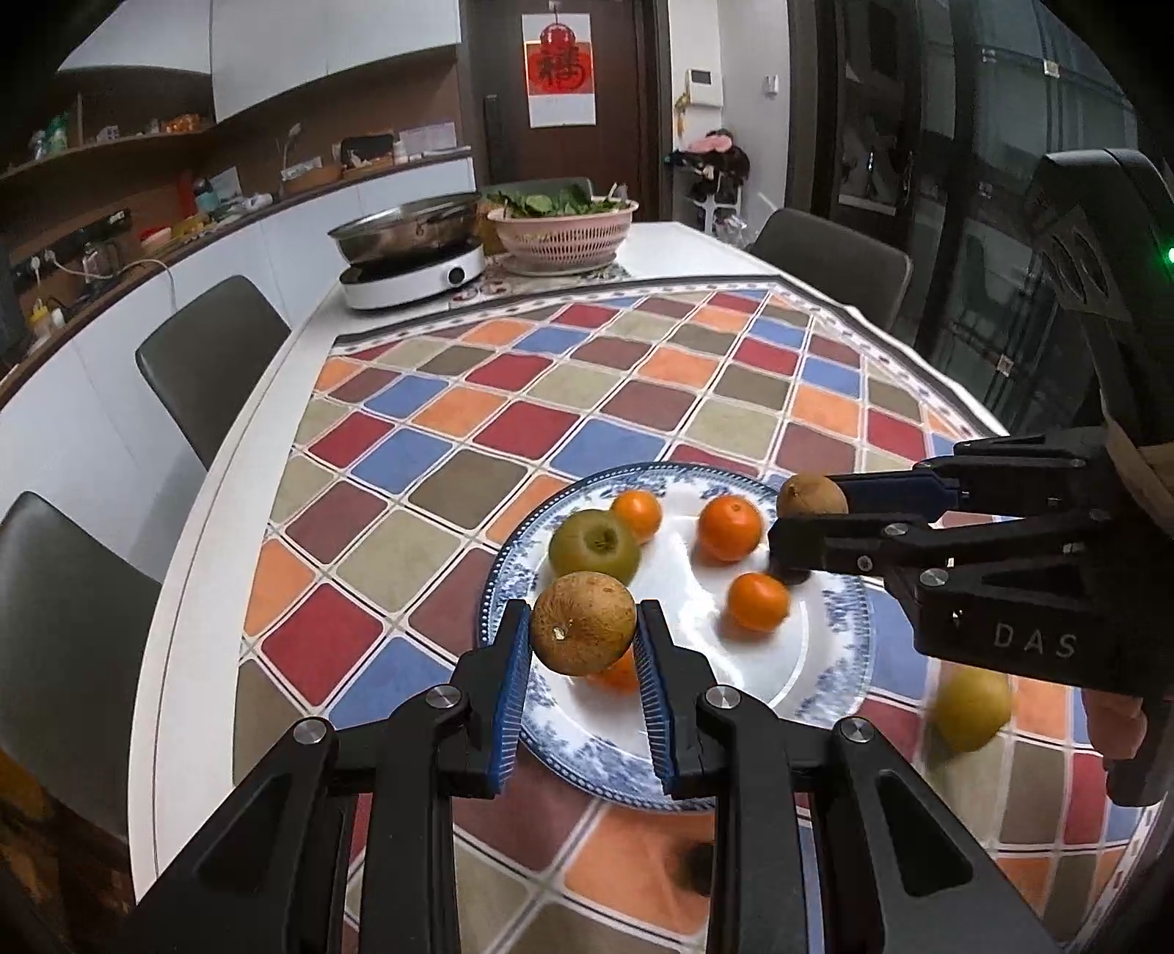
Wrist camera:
(1) Estimate the offset from the camera to the green apple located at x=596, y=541 in centimetres, expressed along x right, y down, z forward.
Solution: (0.7, 2.1, 22.2)
